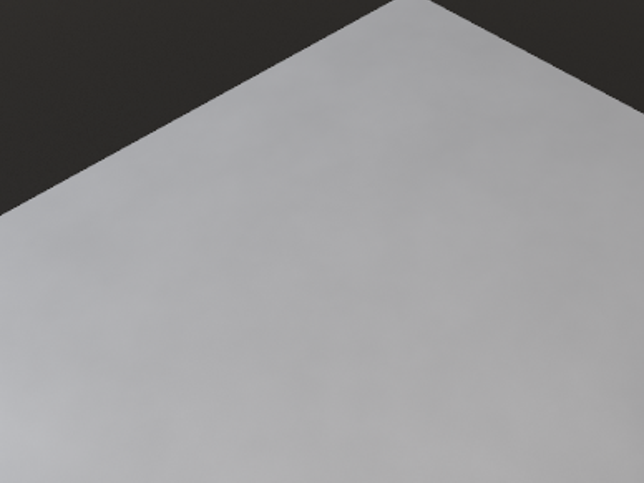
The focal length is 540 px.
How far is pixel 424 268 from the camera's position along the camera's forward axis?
0.857 ft

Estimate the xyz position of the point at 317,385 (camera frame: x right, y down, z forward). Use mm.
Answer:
(-1, 63, 230)

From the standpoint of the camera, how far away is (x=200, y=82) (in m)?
1.621

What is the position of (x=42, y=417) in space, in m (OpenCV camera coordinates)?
(-0.116, 0.075, 0.238)

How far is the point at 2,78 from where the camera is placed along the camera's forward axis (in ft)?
5.622

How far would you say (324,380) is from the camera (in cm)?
23.1

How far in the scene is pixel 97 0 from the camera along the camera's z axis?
1937 mm

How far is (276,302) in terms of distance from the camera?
0.851ft

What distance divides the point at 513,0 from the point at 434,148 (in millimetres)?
1692

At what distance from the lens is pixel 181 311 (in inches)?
10.35

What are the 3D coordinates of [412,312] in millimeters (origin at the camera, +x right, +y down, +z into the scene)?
(43, 34, 247)

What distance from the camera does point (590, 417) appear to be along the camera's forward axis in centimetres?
20.5

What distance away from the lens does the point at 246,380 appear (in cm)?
23.6
